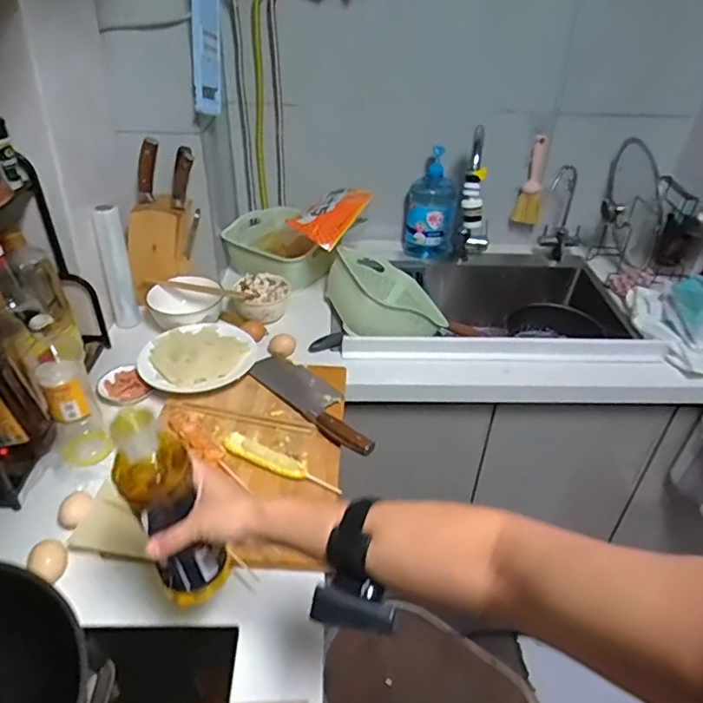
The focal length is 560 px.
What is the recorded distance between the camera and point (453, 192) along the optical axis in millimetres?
1312

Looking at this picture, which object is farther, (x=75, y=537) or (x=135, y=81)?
(x=135, y=81)

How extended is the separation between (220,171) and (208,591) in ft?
3.368

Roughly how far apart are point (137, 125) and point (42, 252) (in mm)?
308

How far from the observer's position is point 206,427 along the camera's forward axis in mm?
904

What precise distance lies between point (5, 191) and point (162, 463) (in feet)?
1.783

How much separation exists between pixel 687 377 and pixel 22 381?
114.4 centimetres

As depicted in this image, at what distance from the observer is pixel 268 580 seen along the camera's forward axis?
71.1 centimetres

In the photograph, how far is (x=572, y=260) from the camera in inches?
59.29

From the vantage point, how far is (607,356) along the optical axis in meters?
1.091

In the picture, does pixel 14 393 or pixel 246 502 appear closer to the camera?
pixel 246 502

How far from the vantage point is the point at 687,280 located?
1.157 metres

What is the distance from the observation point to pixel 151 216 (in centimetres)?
108.4

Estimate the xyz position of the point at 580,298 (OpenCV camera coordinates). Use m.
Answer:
(0.567, -0.132, 1.399)

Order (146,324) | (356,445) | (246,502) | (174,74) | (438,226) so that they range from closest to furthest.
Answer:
(246,502) → (356,445) → (174,74) → (146,324) → (438,226)

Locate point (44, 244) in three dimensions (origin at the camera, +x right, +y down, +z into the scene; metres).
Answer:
(-0.514, -0.179, 0.944)

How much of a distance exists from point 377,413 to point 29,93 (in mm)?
764

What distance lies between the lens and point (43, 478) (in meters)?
0.854

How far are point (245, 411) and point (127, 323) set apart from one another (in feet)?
1.180

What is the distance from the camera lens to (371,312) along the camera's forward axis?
1.121 m

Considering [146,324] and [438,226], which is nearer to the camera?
[146,324]

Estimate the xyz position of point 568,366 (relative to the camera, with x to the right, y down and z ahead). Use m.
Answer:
(0.419, 0.029, 1.088)

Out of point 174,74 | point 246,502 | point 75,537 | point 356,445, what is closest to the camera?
point 246,502
